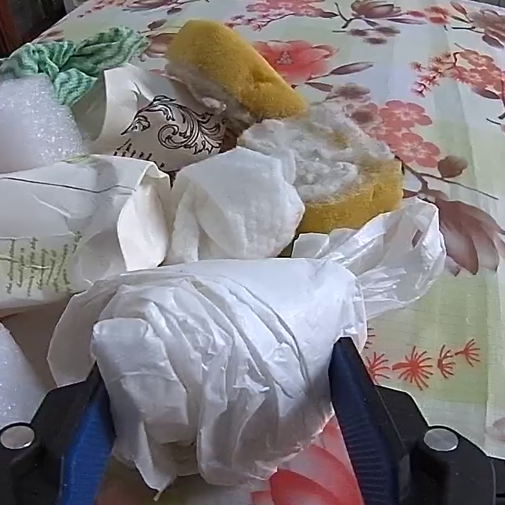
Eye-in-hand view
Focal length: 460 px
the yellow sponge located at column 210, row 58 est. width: 0.032 meters
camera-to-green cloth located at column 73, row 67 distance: 0.184 meters
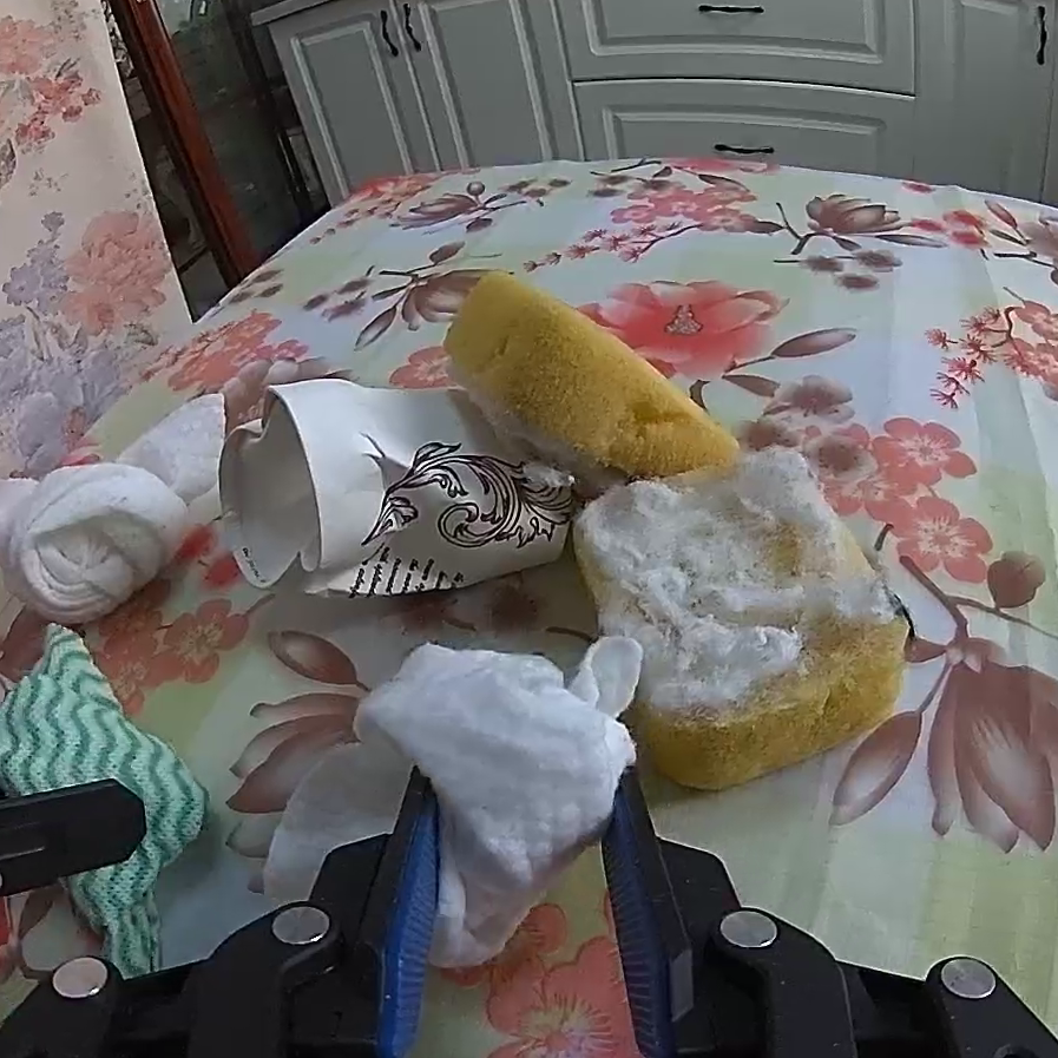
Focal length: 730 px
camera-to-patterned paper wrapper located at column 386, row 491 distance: 0.153 meters
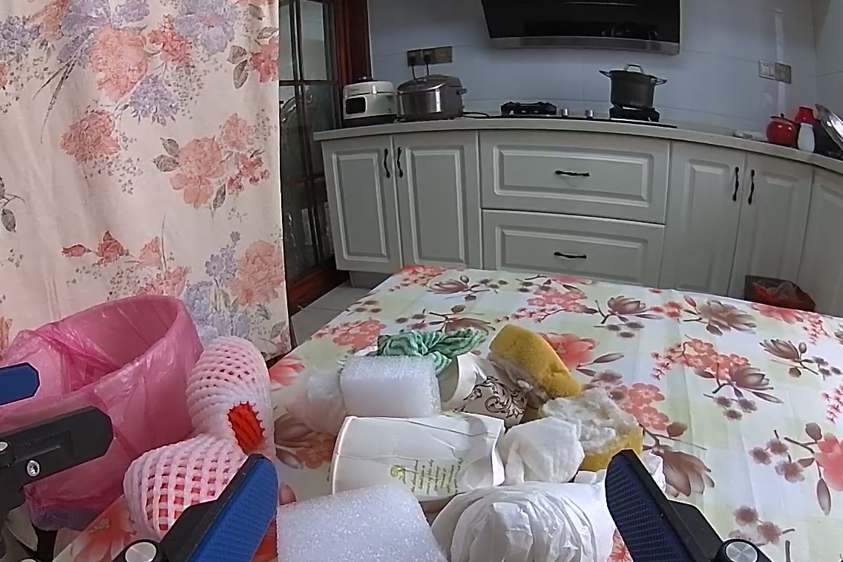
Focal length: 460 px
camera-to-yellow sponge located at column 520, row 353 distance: 0.311 meters
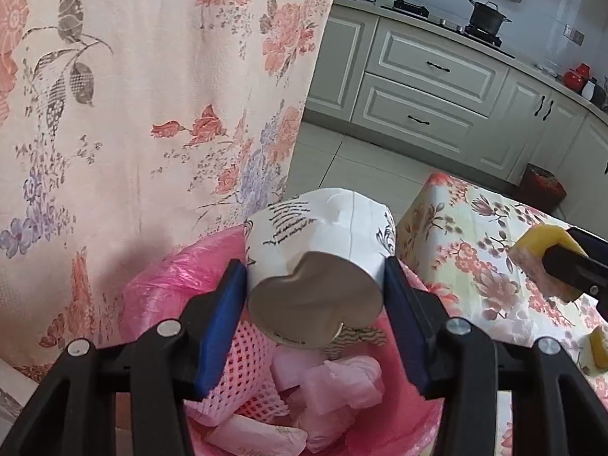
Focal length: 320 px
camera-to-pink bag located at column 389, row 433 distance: 0.209 meters
